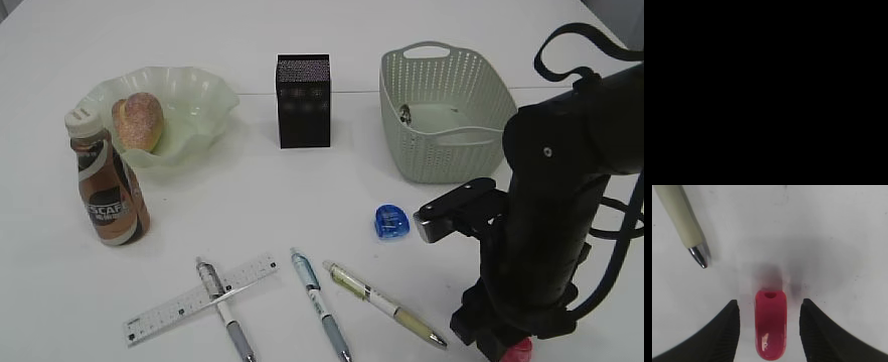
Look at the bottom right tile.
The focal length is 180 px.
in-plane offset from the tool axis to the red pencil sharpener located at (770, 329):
right: 0 millimeters, down: 5 millimeters
